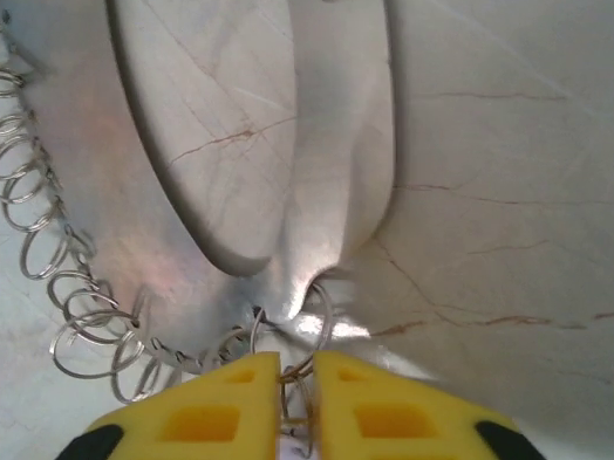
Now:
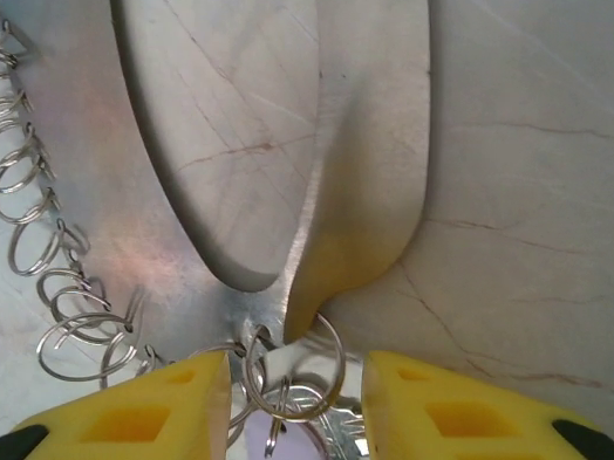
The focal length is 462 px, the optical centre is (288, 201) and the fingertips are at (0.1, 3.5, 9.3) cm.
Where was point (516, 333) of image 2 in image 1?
[475, 282]
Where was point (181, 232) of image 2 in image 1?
[180, 226]
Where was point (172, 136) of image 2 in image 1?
[164, 132]
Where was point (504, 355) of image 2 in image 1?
[467, 304]
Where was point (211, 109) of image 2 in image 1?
[197, 104]
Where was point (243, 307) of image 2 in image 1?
[239, 292]
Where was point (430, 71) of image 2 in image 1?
[390, 61]
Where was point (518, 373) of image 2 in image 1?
[481, 320]
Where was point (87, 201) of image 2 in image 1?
[92, 206]
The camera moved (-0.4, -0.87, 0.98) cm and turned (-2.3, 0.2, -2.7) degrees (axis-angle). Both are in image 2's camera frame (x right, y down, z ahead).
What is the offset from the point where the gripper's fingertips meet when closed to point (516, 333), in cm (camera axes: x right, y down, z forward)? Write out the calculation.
Match in image 1: (475, 282)
Lens distortion: small
With the camera's turn undone = (475, 282) rotated by (2.3, -0.2, 2.7) degrees = (468, 272)
Disparity in y = 272 - 333 = -61 px
Pixels from centre = 272 - 201 = 71 px
Depth = (focal length · move down - pixels from centre · move ahead) / disparity = (462 · (-0.87) - 71 · 0.98) / (-61) = (-401.94 - 69.58) / (-61) = -471.52 / (-61) = 7.7 cm
Right of the camera = (x - centre x) · depth / focal length = (516 - 288) · 7.7 / 462 = 3.8 cm
Down from the camera = (y - centre y) · depth / focal length = (333 - 201) · 7.7 / 462 = 2.2 cm
Offset = (right, down, depth) - fingertips = (3.8, 2.2, 7.7) - (0.1, 3.5, 9.3) = (3.7, -1.3, -1.6) cm
Would the fingertips close on that exact spot? maybe
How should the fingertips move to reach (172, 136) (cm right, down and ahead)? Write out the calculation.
Match in image 1: (164, 132)
Lens distortion: small
With the camera's turn undone = (164, 132) rotated by (2.3, -0.2, 2.7) degrees = (165, 107)
Disparity in y = 107 - 136 = -29 px
Pixels from centre = 107 - 201 = -94 px
Depth = (focal length · move down - pixels from centre · move ahead) / disparity = (462 · (-0.87) - (-94) · 0.98) / (-29) = (-401.94 - (-92.12)) / (-29) = -309.82 / (-29) = 10.7 cm
Right of the camera = (x - centre x) · depth / focal length = (172 - 288) · 10.7 / 462 = -2.7 cm
Down from the camera = (y - centre y) · depth / focal length = (136 - 201) · 10.7 / 462 = -1.5 cm
Offset = (right, down, depth) - fingertips = (-2.7, -1.5, 10.7) - (0.1, 3.5, 9.3) = (-2.8, -5.0, 1.4) cm
Would the fingertips close on that exact spot? no
